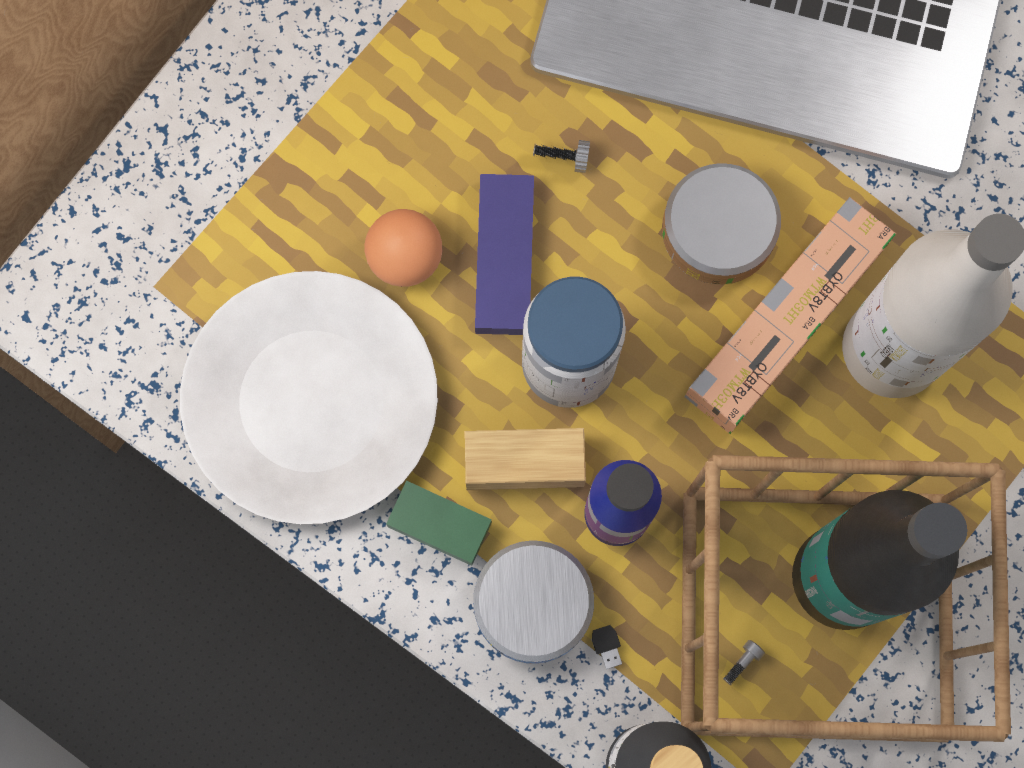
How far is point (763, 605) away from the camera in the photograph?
52.69 inches

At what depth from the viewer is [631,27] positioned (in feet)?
4.62

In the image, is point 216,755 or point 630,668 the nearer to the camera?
point 630,668

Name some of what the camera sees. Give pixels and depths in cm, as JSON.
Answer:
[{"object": "box", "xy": [789, 315], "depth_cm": 134.0}, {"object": "can", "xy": [721, 223], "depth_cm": 135.6}]

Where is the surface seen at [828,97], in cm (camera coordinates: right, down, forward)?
(23.8, -21.5, 139.9)

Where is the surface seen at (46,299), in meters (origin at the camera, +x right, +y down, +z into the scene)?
(-0.345, -0.063, 1.380)

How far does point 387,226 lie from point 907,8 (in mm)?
432

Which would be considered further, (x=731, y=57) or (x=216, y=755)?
(x=216, y=755)

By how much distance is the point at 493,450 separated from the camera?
1324 mm

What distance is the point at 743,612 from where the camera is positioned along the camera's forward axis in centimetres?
133.7

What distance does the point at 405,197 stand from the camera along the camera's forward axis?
1.40m

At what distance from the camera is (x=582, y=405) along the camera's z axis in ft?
4.46

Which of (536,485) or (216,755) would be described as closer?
(536,485)

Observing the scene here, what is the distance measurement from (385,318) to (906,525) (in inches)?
17.64

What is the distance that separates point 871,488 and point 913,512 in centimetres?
23.8

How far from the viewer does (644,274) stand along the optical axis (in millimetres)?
1385

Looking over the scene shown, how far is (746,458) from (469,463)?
0.22 meters

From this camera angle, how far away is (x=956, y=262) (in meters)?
1.12
